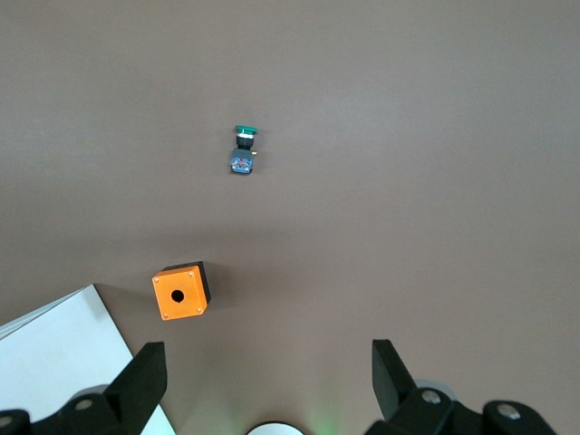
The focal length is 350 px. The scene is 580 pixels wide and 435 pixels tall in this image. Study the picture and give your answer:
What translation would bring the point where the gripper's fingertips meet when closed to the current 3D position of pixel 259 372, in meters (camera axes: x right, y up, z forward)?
(-0.052, -0.237, 0.510)

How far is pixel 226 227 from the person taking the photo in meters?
0.630

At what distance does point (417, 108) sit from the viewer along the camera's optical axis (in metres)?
0.593

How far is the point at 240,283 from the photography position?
2.119ft

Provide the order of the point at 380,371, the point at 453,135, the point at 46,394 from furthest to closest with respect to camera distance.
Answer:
the point at 453,135, the point at 46,394, the point at 380,371

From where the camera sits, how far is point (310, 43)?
1.896ft

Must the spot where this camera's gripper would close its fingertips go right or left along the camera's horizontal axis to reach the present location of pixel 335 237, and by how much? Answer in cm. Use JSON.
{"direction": "right", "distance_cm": 8.9}

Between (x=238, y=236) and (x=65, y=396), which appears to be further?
(x=238, y=236)

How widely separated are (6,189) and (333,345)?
0.660 metres

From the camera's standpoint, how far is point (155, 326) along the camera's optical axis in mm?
660

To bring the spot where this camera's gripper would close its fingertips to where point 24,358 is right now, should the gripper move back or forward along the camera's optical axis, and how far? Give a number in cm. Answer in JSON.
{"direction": "forward", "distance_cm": 28.1}

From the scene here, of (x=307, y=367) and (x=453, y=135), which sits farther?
(x=307, y=367)

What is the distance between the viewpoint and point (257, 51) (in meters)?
0.581

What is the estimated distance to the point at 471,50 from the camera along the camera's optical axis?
0.577 metres

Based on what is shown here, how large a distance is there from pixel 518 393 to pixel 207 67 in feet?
2.750

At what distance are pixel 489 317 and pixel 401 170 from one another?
1.069 ft

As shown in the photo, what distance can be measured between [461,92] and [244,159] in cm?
38.4

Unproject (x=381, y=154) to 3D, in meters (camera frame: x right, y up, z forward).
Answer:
(0.154, 0.112, 0.606)

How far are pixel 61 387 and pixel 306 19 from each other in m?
0.665

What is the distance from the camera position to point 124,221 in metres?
0.630

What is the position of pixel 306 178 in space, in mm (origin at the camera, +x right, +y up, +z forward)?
(26, 71, 615)

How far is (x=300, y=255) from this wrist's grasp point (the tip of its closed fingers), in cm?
47.3

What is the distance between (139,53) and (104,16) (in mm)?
78

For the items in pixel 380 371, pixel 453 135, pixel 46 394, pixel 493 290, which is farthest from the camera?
pixel 493 290

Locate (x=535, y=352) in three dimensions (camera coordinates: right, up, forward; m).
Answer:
(0.463, -0.254, 0.662)

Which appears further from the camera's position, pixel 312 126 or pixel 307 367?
pixel 307 367

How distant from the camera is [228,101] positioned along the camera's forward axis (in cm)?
59.6
